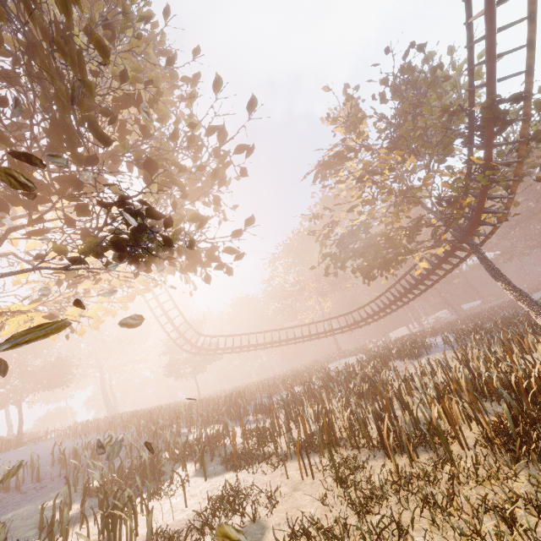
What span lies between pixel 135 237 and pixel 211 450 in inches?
331

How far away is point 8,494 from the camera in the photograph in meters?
10.5

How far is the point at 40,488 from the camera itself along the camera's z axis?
1054 cm

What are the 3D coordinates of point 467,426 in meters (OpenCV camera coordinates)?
(5.23, 4.13, 7.16)

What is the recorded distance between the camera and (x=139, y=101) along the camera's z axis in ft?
17.0

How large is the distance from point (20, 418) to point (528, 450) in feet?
129

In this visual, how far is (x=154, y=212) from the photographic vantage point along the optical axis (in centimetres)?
554

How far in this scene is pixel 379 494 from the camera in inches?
208

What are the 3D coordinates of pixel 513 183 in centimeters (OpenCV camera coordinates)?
(1235, -440, 1374)

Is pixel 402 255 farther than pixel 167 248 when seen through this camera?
Yes

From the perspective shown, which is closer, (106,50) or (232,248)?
(106,50)

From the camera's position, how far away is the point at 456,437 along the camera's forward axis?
20.1 feet

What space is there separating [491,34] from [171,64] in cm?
1344

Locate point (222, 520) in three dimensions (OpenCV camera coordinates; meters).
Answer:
(-1.04, 5.44, 5.89)

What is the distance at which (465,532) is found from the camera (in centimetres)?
380

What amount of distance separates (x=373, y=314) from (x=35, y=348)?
3784 centimetres

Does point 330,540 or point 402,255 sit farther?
point 402,255

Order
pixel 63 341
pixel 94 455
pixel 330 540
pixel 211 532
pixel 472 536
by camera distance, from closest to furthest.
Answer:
pixel 472 536, pixel 330 540, pixel 211 532, pixel 94 455, pixel 63 341

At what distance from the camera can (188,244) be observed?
6.18 m

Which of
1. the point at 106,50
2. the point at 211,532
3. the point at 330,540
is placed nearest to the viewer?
the point at 106,50

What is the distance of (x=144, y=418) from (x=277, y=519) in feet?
50.1

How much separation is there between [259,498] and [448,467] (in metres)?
4.24

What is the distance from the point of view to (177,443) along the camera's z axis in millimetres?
12867
